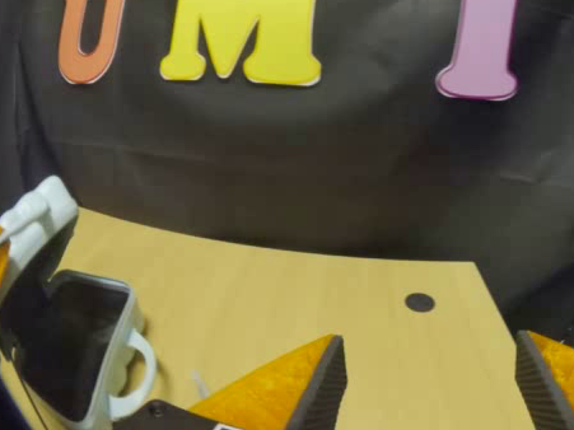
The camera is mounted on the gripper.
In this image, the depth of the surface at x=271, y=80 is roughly 69.0 centimeters.
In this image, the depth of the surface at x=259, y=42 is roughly 67.1 centimeters.
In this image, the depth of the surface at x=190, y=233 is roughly 91.0 centimeters.
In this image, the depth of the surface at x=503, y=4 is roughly 54.3 centimeters.
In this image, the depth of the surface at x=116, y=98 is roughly 83.7 centimeters.
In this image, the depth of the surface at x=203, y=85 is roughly 73.8 centimeters.
